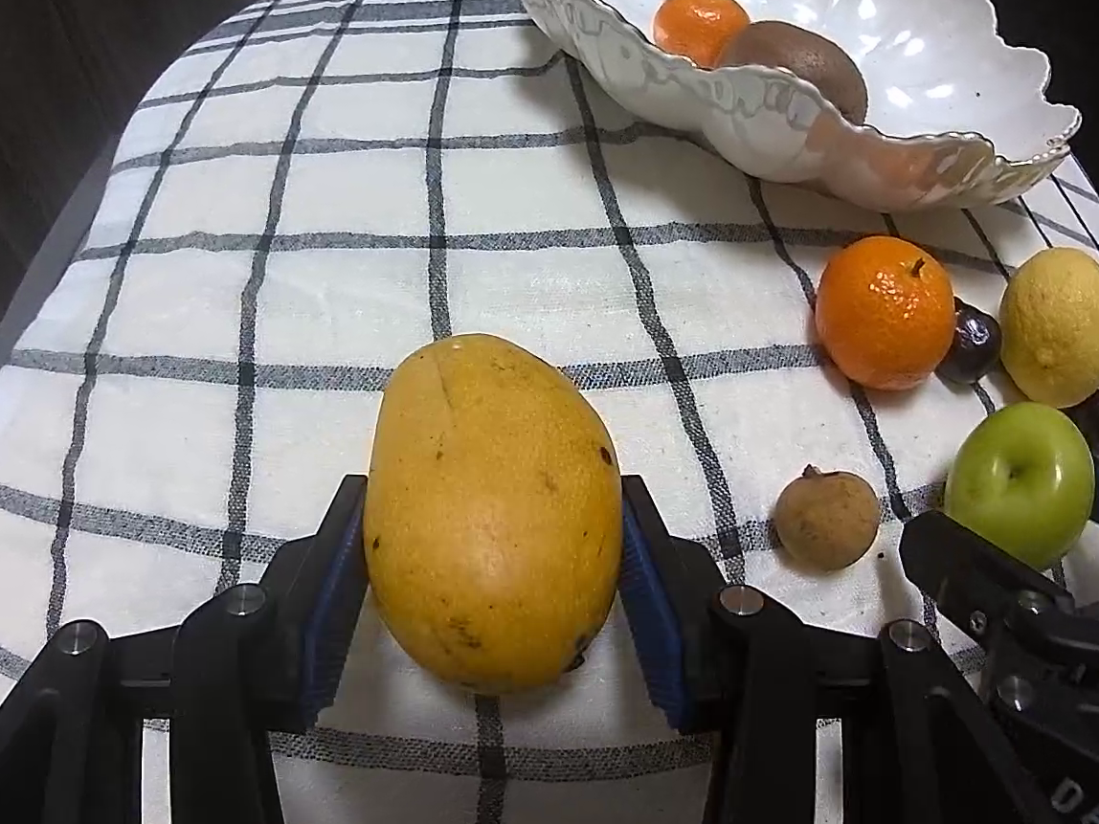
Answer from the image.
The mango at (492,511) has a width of 45 mm.
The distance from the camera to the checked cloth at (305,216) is 200 mm.
